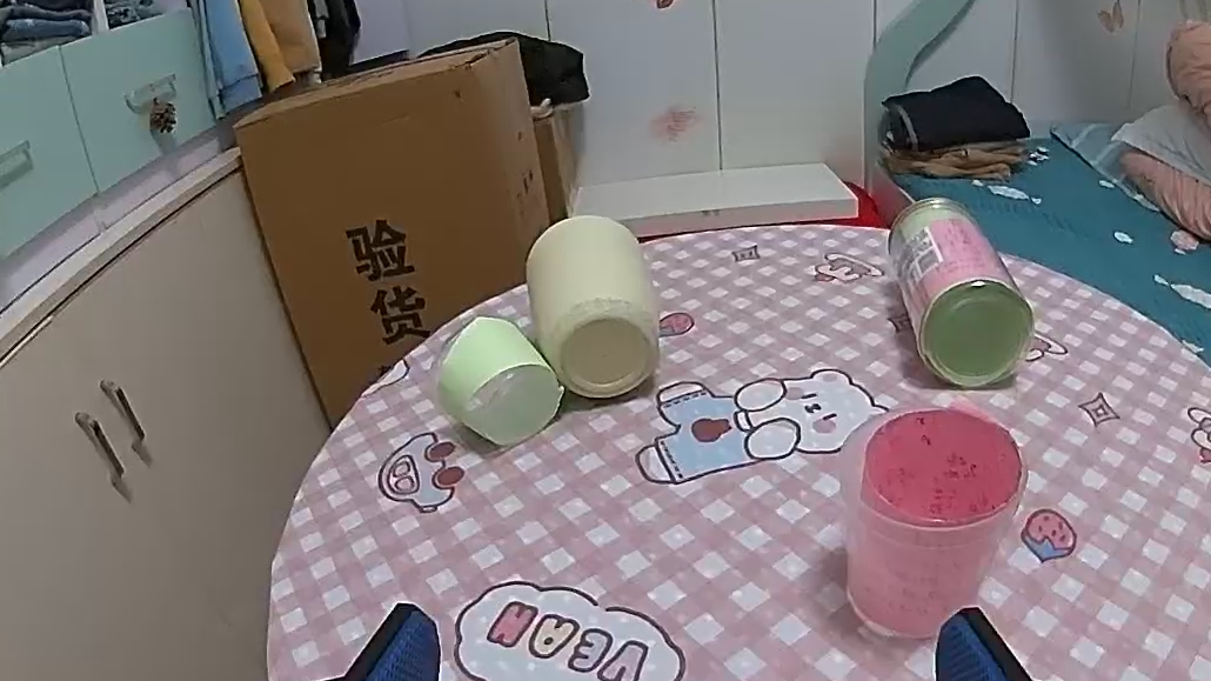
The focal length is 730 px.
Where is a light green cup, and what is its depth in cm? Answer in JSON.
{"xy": [500, 396], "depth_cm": 36.8}
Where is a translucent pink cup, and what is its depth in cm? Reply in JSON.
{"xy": [929, 535], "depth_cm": 22.7}
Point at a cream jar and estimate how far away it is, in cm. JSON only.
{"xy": [590, 324], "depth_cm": 37.9}
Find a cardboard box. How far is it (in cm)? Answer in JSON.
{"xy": [406, 229], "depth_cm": 107.5}
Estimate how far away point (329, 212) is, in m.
1.042
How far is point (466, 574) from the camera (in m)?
0.314
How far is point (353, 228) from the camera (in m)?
1.063
